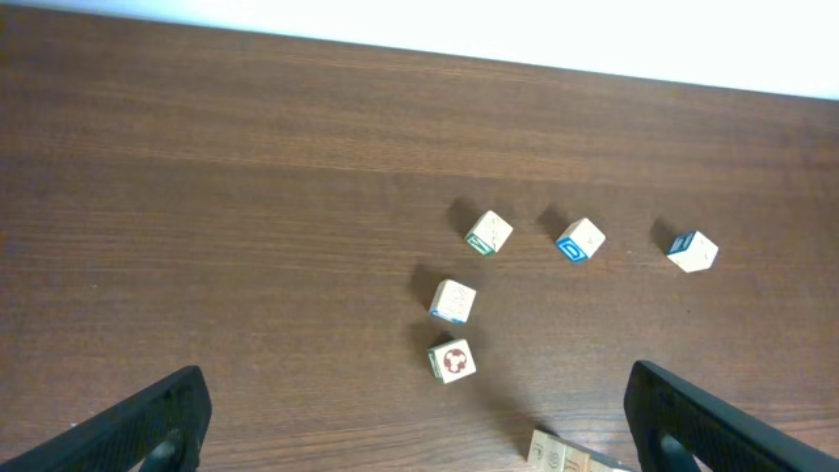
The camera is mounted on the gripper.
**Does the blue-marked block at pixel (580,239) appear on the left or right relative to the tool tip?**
right

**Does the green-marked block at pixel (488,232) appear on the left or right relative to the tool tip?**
right

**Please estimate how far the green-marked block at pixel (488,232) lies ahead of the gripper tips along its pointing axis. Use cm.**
29.8 centimeters

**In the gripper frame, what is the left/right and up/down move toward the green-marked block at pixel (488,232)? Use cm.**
right: 6.5 centimeters, down: 10.4 centimeters

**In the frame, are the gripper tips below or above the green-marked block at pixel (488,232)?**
below

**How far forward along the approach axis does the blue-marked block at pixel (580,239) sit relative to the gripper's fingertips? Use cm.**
31.2 centimeters

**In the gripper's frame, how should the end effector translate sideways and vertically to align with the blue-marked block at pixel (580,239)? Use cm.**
right: 16.0 centimeters, down: 11.8 centimeters

